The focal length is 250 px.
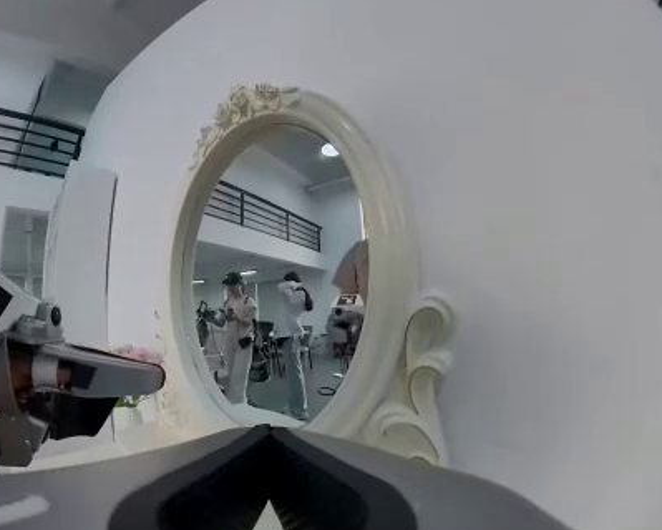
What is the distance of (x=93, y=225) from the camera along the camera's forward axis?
2.743ft

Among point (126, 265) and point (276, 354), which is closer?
point (276, 354)

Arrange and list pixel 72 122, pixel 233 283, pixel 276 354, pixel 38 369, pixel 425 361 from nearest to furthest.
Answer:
pixel 38 369, pixel 425 361, pixel 276 354, pixel 233 283, pixel 72 122

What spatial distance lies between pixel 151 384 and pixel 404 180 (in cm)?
35.1

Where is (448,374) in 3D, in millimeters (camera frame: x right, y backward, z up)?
(139, -267, -119)

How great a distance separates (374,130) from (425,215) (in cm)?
14.2

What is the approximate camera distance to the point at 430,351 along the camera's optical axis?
0.257m

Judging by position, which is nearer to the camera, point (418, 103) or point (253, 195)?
point (418, 103)

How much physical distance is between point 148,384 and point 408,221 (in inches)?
12.03

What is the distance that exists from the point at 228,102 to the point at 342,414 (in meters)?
0.574

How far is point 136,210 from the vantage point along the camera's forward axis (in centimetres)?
73.8

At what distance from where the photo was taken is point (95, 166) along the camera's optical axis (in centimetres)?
86.3

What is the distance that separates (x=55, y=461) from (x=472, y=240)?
1003 millimetres

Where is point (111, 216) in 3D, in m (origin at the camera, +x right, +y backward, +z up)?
(-1.015, -0.917, 0.276)

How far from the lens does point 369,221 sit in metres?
0.307

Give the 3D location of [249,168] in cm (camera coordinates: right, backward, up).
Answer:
(-15.6, -48.2, 19.9)

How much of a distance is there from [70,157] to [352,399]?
378.9 centimetres

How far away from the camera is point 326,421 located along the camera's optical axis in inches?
11.06

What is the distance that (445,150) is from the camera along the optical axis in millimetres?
310

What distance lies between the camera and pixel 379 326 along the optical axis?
27.7 cm

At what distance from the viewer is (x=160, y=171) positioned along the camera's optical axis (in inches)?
26.32

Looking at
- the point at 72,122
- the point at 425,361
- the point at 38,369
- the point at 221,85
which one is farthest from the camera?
the point at 72,122

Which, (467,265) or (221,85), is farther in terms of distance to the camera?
(221,85)
